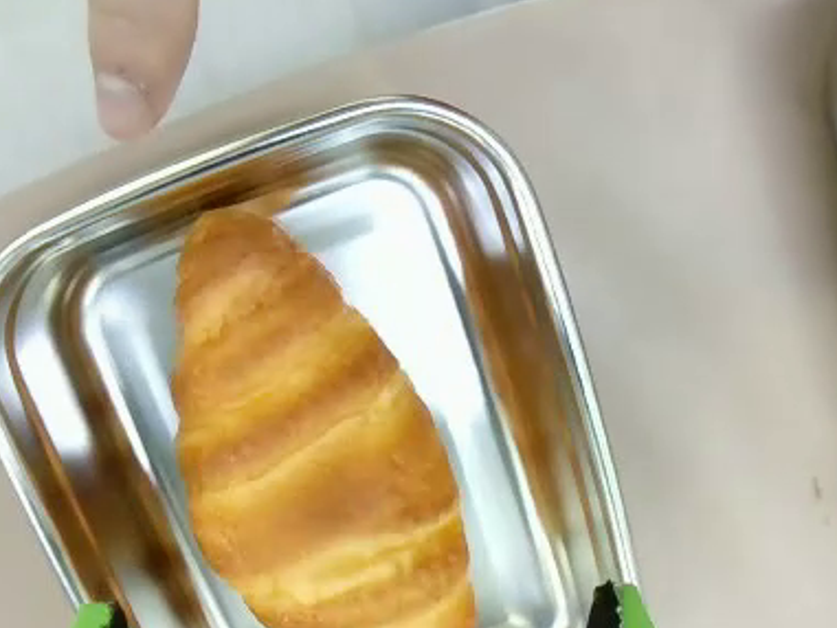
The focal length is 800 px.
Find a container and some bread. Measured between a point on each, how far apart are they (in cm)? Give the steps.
Container: pixel (47, 286), depth ~ 18.8 cm
Bread: pixel (319, 455), depth ~ 18.1 cm
Offset in the image plane ~ 7.8 cm
Depth offset = 18.8 - 18.1 = 0.7 cm
Distance = sqrt(offset in the image plane**2 + depth offset**2) = sqrt(7.8**2 + 0.7**2) = 7.8 cm
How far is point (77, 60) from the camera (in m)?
1.029
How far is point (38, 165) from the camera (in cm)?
106.7
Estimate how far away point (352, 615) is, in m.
0.193
